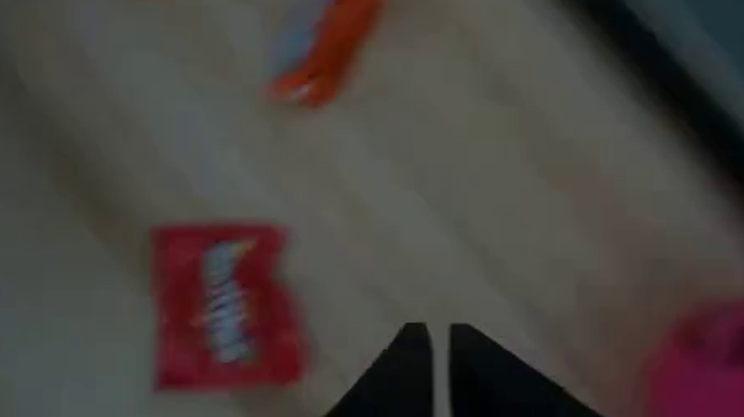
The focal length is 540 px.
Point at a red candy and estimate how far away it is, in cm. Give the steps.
Location: (231, 341)
Endpoints: (225, 226), (231, 386)
Apparent size = sqrt((231 - 225)**2 + (386 - 226)**2) = 160 px
Real size ~ 8.1 cm
Depth = focal length * real size / apparent size = 540 * 8.1 / 160 = 27.3 cm
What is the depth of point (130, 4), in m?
0.278
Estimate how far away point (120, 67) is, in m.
0.276
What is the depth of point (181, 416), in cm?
26.7
